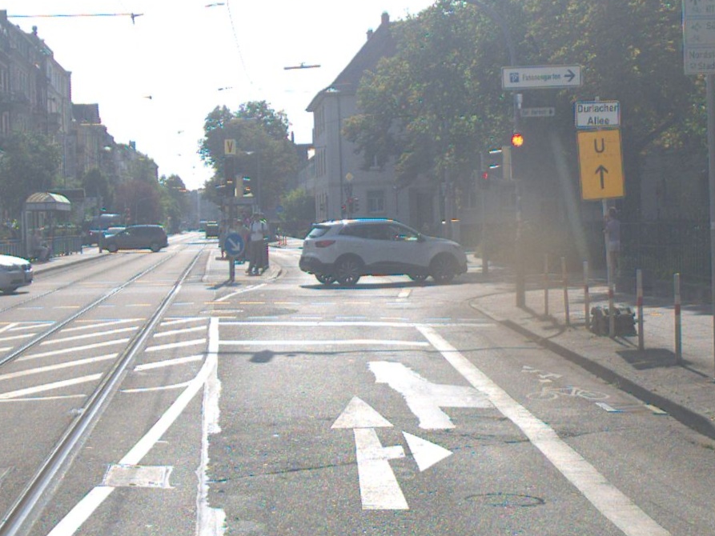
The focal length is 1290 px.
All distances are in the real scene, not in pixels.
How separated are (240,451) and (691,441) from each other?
3.37m

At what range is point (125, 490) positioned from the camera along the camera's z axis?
25.0ft

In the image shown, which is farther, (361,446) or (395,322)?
(395,322)

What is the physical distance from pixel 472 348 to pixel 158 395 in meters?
5.91

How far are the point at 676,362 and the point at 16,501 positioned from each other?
26.6ft

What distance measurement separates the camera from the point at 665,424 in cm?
1059

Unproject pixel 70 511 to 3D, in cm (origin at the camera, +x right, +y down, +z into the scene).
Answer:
(-154, 124, 697)

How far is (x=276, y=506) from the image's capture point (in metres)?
7.33

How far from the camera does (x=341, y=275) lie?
32.8 meters

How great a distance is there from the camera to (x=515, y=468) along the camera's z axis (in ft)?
27.6

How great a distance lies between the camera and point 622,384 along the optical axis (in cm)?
1316

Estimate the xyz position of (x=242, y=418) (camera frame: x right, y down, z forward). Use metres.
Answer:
(-0.94, 1.17, 10.61)

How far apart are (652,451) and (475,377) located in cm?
459

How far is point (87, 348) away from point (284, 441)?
764 cm

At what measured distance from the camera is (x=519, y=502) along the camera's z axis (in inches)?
296

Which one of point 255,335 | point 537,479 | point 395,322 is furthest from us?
point 395,322

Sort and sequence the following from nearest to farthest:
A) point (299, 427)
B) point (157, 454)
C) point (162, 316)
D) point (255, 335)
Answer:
point (157, 454)
point (299, 427)
point (255, 335)
point (162, 316)

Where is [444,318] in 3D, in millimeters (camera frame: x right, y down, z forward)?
(1456, 808, 21611)

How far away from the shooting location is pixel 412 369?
1432 cm

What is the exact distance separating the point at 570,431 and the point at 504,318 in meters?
11.3

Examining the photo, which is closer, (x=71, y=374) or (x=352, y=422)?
(x=352, y=422)

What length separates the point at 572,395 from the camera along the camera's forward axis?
12.1 meters

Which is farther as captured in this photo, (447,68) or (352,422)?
(447,68)
